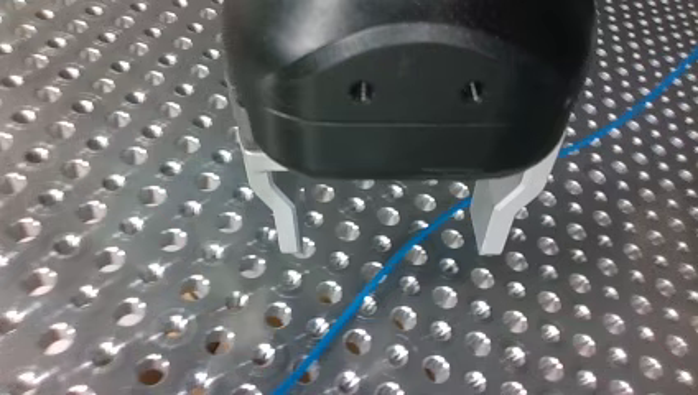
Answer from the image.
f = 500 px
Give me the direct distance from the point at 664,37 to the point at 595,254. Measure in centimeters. roughly 25.1 cm
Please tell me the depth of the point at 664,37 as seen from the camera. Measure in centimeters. roughly 37.7 cm
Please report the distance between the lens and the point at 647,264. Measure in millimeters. roughly 226 mm
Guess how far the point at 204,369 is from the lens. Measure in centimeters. roughly 14.9 cm
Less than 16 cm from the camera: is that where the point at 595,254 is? no
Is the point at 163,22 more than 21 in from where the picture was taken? no
